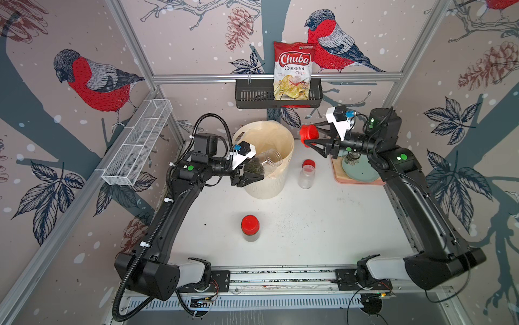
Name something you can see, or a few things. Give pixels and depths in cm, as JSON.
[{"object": "red jar lid", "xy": [308, 161], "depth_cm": 112.5}, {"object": "white wire mesh basket", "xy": [137, 139], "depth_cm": 81.1}, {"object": "Chuba cassava chips bag", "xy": [292, 61], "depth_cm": 85.8}]
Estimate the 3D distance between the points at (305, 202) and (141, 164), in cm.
72.9
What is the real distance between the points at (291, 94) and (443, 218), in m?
0.69
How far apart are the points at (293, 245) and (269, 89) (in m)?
0.72
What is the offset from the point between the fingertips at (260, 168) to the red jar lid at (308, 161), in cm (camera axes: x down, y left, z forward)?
-1.1, -26.1, 46.0
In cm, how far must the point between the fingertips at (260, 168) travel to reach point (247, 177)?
8.4
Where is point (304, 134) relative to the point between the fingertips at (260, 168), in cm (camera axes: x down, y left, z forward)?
-10.7, -13.4, -7.4
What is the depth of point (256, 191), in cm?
90.8
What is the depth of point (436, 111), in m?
0.78
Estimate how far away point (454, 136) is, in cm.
71.6
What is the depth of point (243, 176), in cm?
59.1
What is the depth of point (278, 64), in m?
0.88
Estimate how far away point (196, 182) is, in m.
0.49
